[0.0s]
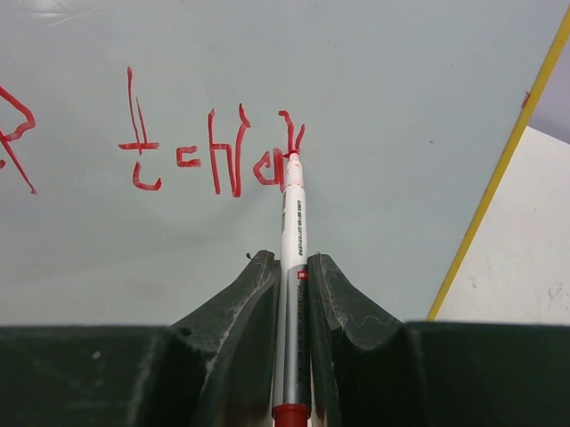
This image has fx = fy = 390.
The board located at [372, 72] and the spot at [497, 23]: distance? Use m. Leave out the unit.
0.058
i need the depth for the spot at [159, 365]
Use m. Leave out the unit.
0.033
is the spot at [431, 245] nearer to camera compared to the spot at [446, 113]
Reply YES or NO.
NO.
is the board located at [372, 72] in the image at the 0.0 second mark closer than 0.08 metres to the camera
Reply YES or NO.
NO.
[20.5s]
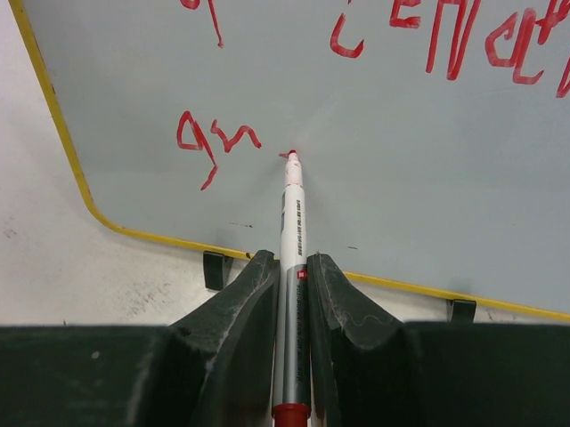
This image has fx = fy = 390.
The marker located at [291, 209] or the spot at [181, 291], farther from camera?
spot at [181, 291]
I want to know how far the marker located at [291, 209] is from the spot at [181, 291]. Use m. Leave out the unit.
0.136
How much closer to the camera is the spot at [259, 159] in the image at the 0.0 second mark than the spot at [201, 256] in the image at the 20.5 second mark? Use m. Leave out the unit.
0.079
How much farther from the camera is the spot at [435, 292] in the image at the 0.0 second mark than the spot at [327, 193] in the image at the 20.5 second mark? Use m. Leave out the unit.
0.061
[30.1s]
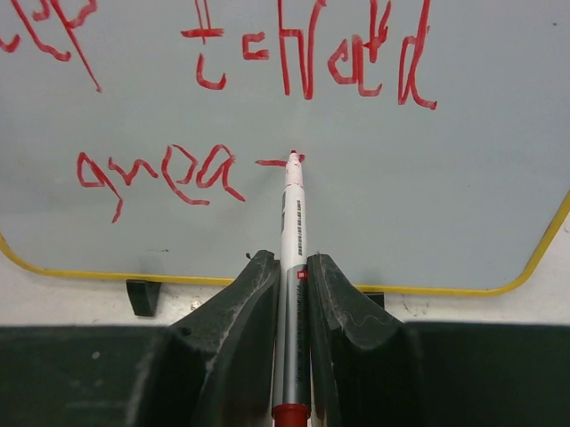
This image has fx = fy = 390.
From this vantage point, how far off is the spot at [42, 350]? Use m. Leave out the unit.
0.031
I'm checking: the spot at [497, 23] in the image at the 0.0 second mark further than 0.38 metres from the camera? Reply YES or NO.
NO.
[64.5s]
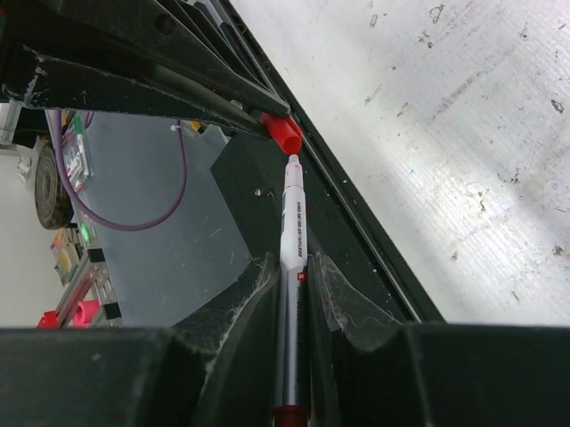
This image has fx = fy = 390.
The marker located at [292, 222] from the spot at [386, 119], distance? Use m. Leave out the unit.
0.223
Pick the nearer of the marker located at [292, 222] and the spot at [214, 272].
marker located at [292, 222]
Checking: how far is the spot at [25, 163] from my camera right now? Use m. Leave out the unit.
2.696
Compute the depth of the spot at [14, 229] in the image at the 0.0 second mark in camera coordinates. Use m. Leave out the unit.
0.207
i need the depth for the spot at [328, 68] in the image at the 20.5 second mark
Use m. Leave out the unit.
0.163
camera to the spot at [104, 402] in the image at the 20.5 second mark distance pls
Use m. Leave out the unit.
0.029
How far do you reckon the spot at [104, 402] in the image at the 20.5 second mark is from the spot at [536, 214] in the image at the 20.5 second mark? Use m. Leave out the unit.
0.211
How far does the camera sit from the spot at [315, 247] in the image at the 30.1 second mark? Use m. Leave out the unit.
0.246
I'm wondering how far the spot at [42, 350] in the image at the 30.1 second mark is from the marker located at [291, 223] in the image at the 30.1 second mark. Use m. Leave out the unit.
0.129
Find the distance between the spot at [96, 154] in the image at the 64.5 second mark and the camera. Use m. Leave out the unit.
0.800
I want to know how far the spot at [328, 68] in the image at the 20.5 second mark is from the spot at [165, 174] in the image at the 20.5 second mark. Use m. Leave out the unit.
0.112
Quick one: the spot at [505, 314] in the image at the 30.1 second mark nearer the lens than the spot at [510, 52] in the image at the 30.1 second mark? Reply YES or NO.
NO.
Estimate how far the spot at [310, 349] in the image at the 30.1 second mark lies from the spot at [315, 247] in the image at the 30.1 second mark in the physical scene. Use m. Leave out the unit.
0.139
